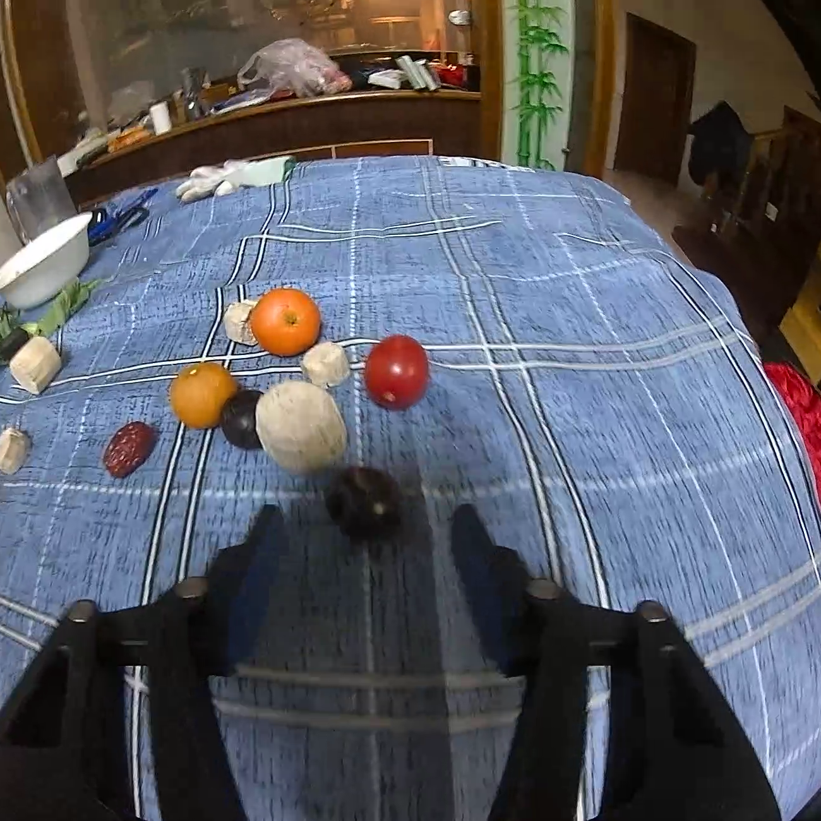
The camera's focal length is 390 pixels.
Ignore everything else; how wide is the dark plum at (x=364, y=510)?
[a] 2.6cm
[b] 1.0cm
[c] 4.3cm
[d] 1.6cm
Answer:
[a]
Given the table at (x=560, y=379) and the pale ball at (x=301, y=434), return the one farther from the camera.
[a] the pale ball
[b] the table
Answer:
[b]
